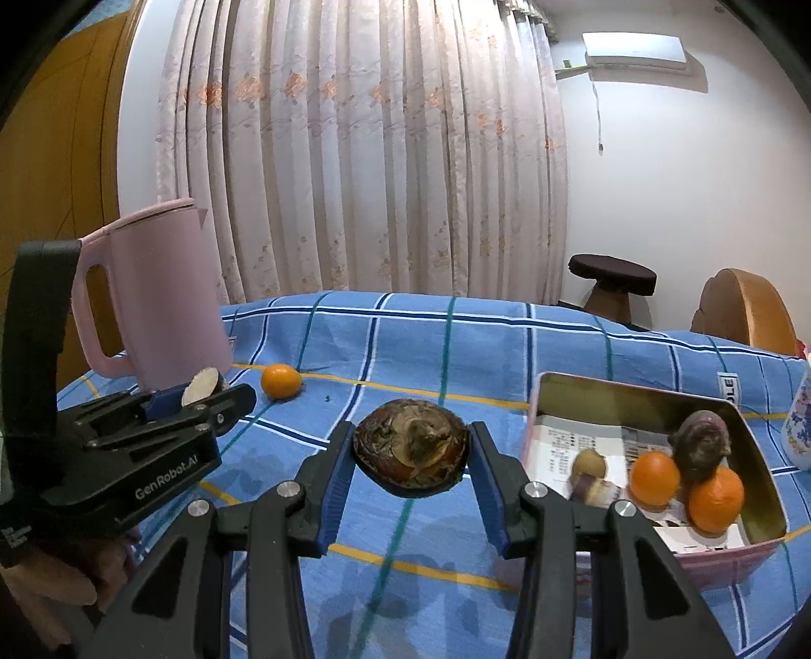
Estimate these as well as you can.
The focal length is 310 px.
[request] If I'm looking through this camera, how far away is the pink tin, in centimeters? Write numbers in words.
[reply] twenty centimetres
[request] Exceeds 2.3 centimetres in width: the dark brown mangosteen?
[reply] yes
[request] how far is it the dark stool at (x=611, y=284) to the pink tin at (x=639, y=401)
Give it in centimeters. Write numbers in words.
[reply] one hundred seventy-seven centimetres
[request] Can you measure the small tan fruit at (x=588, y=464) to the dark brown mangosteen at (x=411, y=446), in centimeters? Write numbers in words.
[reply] fourteen centimetres
